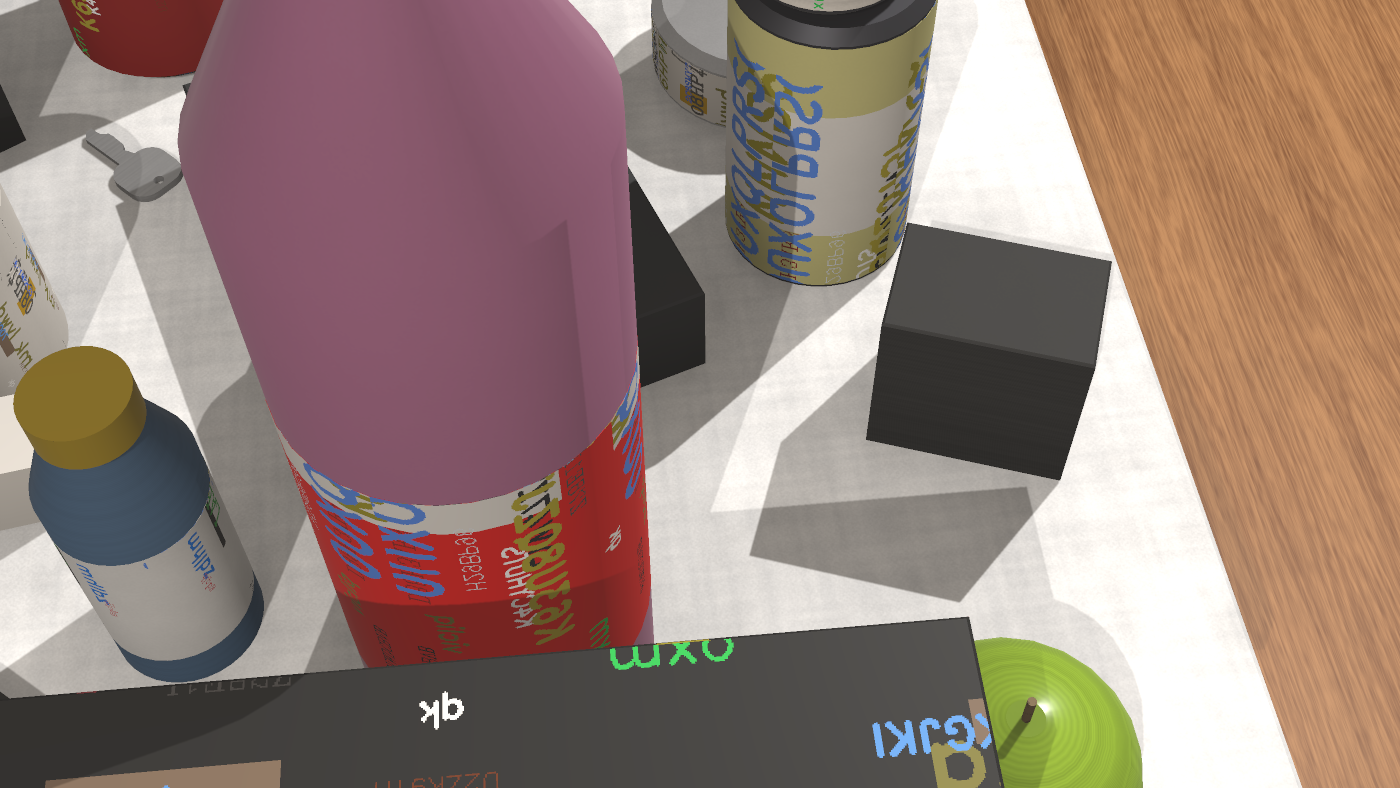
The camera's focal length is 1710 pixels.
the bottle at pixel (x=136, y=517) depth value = 45.2 centimeters.
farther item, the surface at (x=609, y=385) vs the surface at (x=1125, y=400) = The surface at (x=1125, y=400).
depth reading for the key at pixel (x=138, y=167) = 64.0 centimeters.
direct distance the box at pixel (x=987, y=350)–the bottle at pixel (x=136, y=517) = 24.9 centimeters.
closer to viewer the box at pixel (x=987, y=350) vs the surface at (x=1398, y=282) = The box at pixel (x=987, y=350).
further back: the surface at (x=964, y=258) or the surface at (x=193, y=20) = The surface at (x=193, y=20).
